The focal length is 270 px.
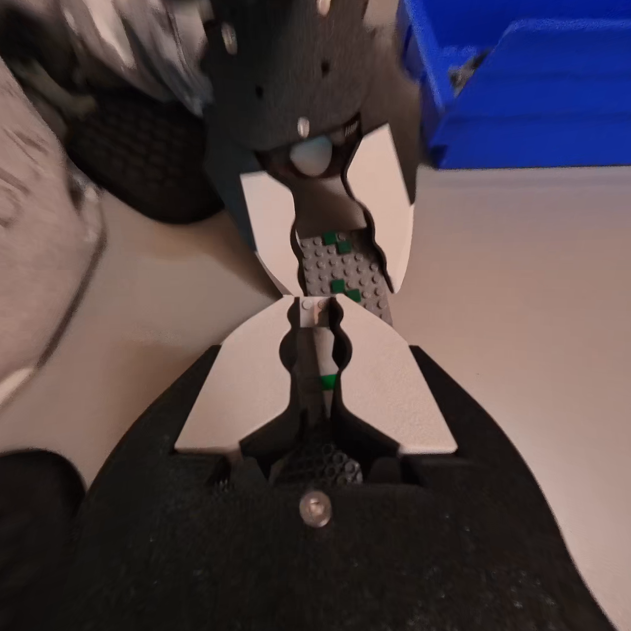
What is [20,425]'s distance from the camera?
169 mm

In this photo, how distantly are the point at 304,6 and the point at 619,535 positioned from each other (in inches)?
11.63

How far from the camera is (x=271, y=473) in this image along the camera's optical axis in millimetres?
158

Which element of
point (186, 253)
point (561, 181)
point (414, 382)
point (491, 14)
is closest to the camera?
point (414, 382)

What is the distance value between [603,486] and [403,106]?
0.232 meters

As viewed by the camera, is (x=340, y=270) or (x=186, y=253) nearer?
(x=340, y=270)

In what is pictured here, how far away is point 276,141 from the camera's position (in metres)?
0.131

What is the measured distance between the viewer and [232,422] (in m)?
0.069

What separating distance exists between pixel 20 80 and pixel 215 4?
0.284 m

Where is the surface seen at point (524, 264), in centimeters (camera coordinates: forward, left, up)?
(21.2, -16.3, 4.0)

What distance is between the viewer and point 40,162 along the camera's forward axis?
0.178 meters

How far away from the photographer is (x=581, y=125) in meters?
0.210

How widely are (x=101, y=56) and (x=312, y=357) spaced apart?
0.321 meters

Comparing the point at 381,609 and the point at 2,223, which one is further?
the point at 2,223

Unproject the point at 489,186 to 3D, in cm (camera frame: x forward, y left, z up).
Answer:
(24.2, -15.5, 11.5)

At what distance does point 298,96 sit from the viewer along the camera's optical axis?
0.400 ft

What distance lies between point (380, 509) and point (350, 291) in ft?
0.423

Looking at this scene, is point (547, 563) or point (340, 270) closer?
point (547, 563)

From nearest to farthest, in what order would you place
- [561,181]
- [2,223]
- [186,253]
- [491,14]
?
[2,223], [186,253], [561,181], [491,14]

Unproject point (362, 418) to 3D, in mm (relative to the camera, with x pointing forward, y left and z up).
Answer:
(70, -12, -26)

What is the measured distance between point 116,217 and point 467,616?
29.8 centimetres

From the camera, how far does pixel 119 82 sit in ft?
0.892

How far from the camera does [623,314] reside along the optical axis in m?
0.195
